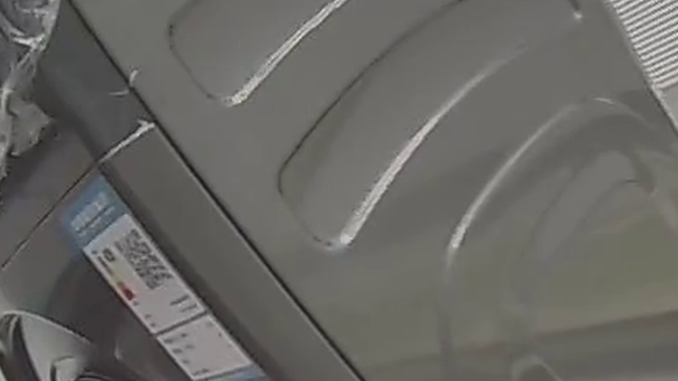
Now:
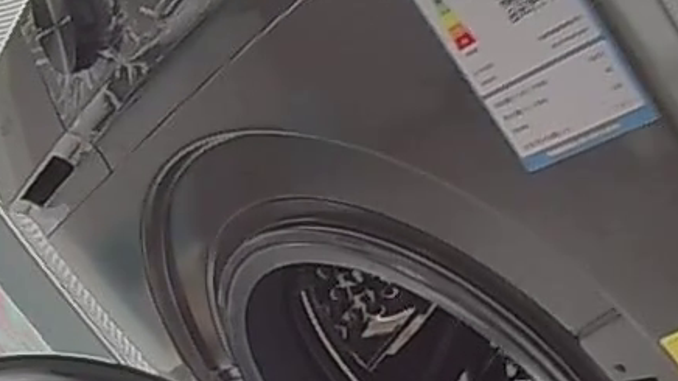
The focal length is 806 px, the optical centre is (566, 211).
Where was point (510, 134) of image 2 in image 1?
[181, 364]
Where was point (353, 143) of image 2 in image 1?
[96, 341]
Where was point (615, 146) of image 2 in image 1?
out of view
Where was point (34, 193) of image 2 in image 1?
out of view
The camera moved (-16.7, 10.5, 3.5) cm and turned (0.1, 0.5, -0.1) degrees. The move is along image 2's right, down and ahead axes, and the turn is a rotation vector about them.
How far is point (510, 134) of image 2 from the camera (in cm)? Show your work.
Match in image 1: (181, 364)
Lens distortion: too large to triangulate
Depth by eye ~ 32.6 cm
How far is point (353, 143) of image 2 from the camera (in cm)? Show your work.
Match in image 1: (96, 341)
Lens distortion: too large to triangulate
Depth by eye ~ 37.1 cm
